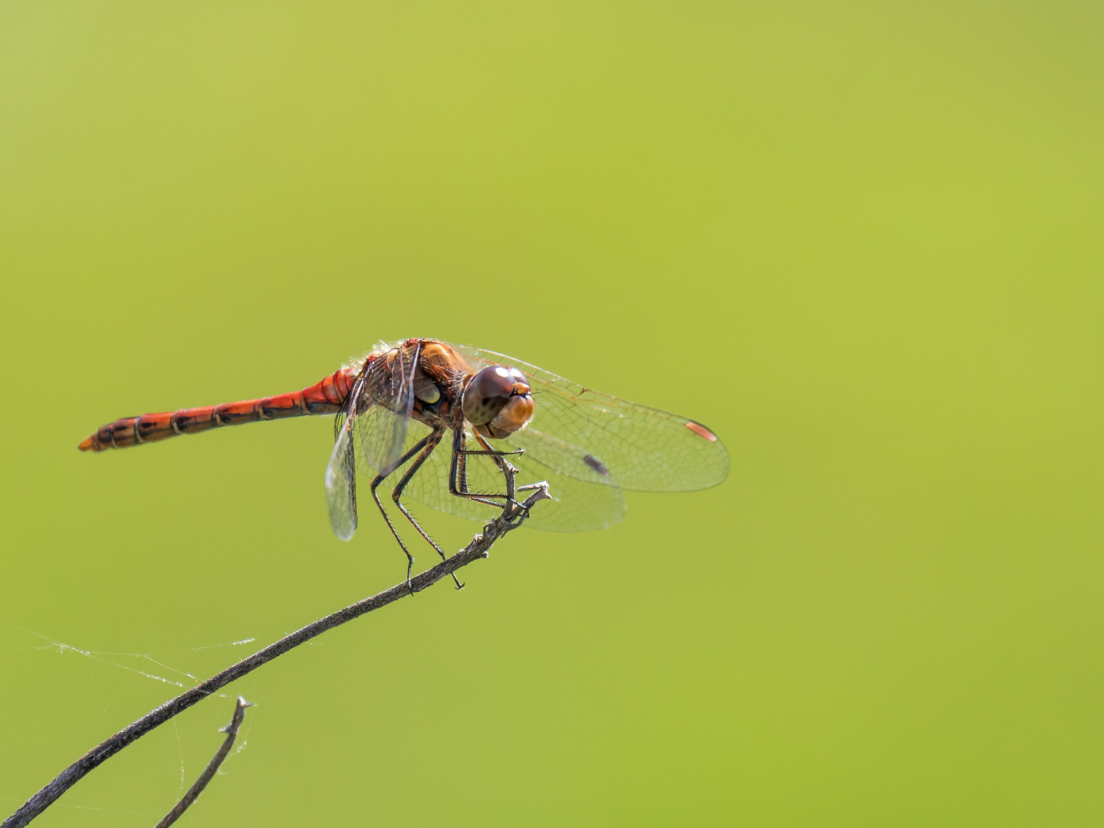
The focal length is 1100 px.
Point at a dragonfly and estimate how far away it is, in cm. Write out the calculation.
Position in the image: (467, 436)
Opposite edges: (100, 428), (727, 458)
Size in pixels = √((727 − 100)² + (458 − 428)²) = 628 px
True size ≈ 5.2 cm
Depth = focal length × true size / size in pixels = 1100 × 5.2 / 628 = 9.1 cm
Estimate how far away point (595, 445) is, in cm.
9.2
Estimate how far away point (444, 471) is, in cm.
9.1
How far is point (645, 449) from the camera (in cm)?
9.3
